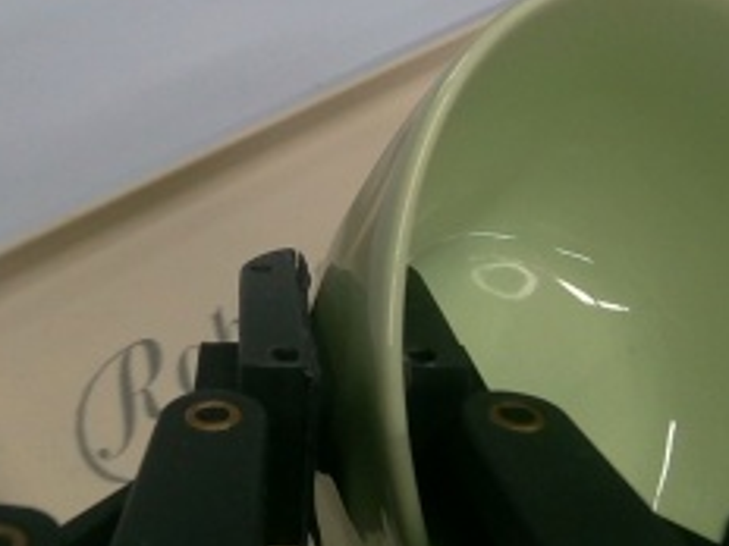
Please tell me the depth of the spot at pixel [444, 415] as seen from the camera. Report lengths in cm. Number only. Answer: 7.7
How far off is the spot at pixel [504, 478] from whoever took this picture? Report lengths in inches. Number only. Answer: 2.5
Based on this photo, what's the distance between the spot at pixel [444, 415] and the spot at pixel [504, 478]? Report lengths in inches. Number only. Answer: 0.6
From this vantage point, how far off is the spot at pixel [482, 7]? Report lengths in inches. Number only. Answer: 11.2
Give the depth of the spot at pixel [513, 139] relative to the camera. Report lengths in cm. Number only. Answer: 11.8
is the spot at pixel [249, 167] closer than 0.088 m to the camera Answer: Nope
